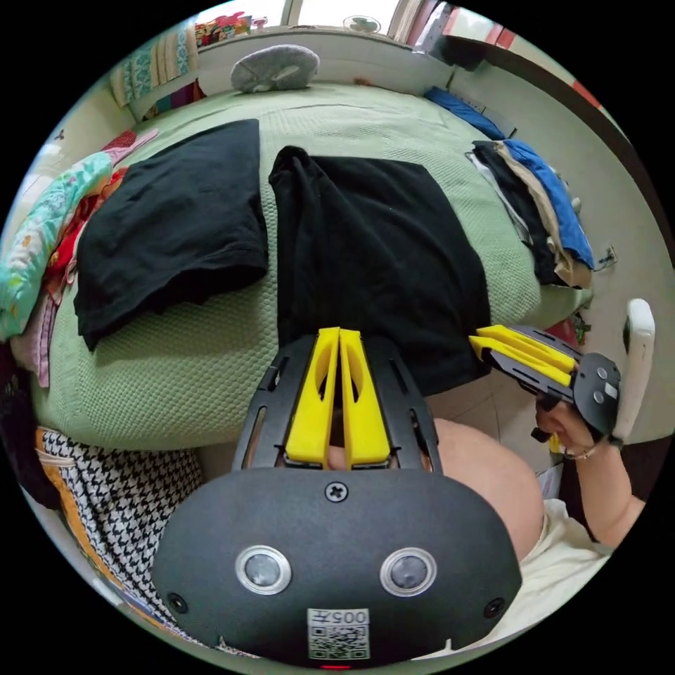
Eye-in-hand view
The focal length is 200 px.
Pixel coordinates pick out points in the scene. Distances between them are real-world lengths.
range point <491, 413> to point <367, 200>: 1.137 m.
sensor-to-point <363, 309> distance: 0.217 m.
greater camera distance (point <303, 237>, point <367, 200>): Point <367, 200>.
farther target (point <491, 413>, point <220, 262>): Point <491, 413>.
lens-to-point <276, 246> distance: 0.221 m.
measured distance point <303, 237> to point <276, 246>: 0.040 m.
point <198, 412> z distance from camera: 0.197 m.
